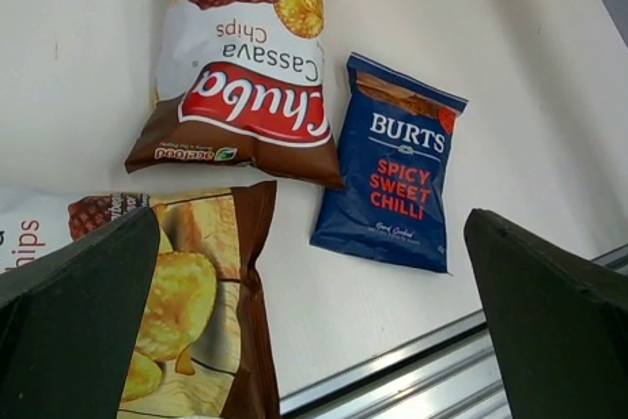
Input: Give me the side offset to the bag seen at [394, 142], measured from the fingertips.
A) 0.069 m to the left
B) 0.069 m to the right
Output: B
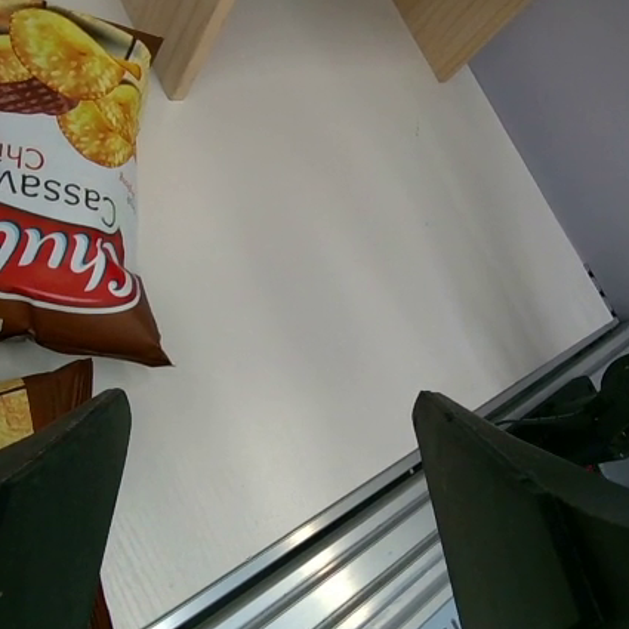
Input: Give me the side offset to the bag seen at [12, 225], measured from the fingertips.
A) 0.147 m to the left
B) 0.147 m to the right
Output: A
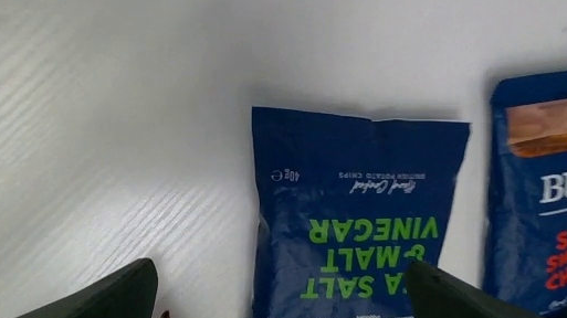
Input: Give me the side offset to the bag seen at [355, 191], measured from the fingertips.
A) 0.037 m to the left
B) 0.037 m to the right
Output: B
